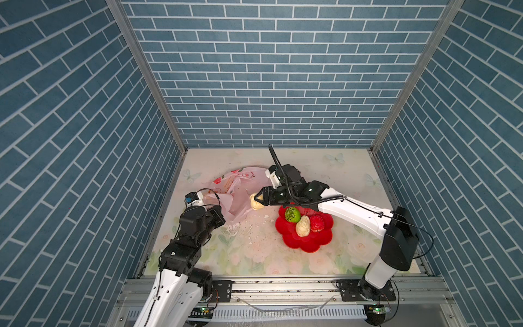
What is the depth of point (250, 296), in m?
0.74
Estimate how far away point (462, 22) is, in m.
0.70
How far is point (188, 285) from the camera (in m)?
0.63
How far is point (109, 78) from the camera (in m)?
0.70
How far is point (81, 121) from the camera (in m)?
0.59
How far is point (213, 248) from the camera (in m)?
0.86
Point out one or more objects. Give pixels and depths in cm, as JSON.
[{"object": "white cable duct", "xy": [344, 310], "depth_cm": 71.8}, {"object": "aluminium base rail", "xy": [435, 303], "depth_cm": 75.1}]
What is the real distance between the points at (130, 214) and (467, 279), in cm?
125.4
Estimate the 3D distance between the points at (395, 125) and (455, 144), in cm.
38.0
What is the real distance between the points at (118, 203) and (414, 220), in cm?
125.1
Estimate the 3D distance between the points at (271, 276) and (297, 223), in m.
0.23
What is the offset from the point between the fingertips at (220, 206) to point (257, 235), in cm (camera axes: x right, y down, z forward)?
13.2, 15.1, 12.5
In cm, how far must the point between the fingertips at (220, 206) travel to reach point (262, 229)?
24.9
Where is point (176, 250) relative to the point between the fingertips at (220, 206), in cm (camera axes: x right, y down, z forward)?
-5.2, 6.2, -24.7
